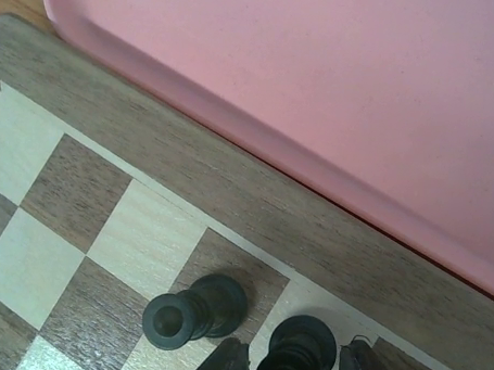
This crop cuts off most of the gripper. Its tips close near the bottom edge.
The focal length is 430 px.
How far laterally do the gripper fingers have to travel to be aligned with the pink tray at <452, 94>, in millimetres? Roughly is fine.
Answer: The left/right gap between the gripper fingers and the pink tray measures 53 millimetres to the right.
wrist cam: the pink tray above or below the jaws' center line, how far
I need it in millimetres. Roughly is fine.
Answer: For the arm to point straight at the pink tray, its up/down shift in the gripper's own frame is 45 millimetres up.
Find how much the black pawn at <300, 358> is above or below the end effector axis, per the wrist camera. I need it in millimetres. Roughly is fine.
Answer: For the arm to point straight at the black pawn at <300, 358>, its up/down shift in the gripper's own frame is 5 millimetres up.
how far till the fingertips are even with the pink tray
I need it in millimetres. Roughly is fine.
Answer: Depth-wise, along the approach, the pink tray lies in front of the fingers by 82 millimetres.
Tell me the distance from the viewpoint to the black pawn at <300, 358>. I need it in millimetres. Roughly is fine.
Answer: As far as I can tell, the black pawn at <300, 358> is 90 millimetres from the camera.
